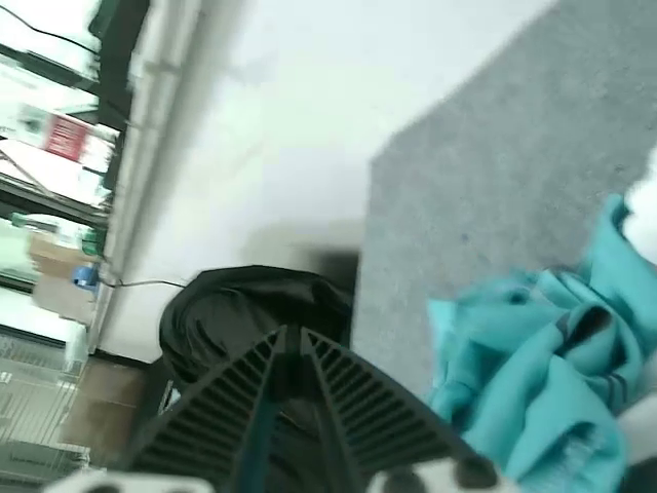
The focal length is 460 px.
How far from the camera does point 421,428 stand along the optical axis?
0.285 feet

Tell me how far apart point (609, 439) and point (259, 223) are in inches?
26.25

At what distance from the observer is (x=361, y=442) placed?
8.5cm

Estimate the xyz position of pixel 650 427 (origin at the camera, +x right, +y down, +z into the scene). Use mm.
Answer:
(95, 53, 136)

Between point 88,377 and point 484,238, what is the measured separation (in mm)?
1558

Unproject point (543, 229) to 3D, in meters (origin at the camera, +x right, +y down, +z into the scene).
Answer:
(0.137, -0.011, 0.294)

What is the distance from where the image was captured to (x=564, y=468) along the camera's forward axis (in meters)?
0.155

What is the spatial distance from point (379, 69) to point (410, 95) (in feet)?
0.141

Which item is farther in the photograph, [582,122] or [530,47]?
[530,47]

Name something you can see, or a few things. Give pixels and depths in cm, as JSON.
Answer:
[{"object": "teal shirt", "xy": [544, 390], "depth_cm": 17.2}]

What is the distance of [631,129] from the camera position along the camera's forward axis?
26.1 centimetres

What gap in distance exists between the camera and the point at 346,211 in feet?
2.289

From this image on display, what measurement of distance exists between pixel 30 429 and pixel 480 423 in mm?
2362

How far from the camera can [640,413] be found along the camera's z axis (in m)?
0.143

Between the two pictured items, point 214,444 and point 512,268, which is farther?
point 512,268

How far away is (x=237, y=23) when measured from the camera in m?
0.452

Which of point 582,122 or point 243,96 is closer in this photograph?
point 582,122

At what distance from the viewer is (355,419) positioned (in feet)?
0.300
